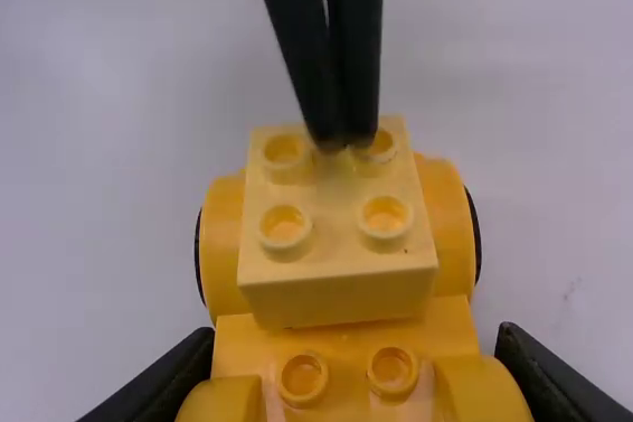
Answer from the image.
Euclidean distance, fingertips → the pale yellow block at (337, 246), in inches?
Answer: 1.4
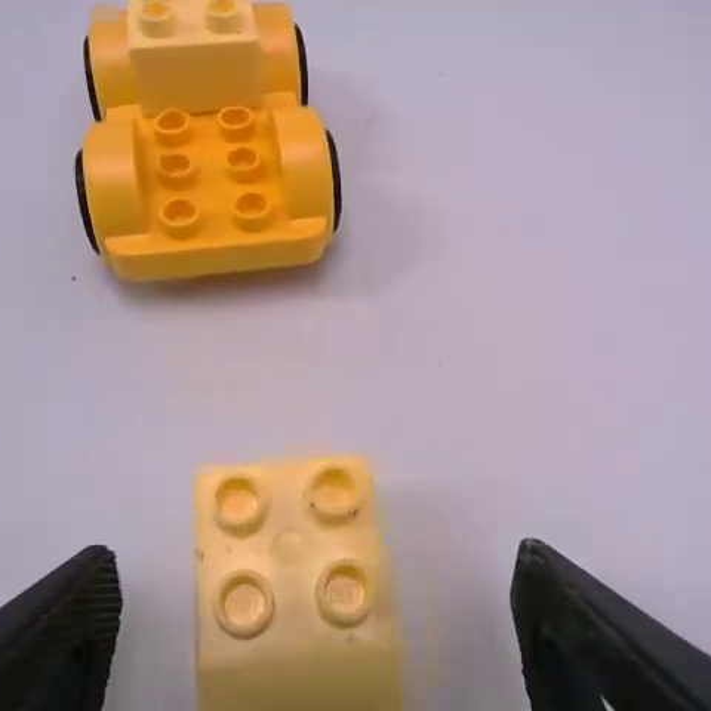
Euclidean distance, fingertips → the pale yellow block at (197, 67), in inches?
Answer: 4.8
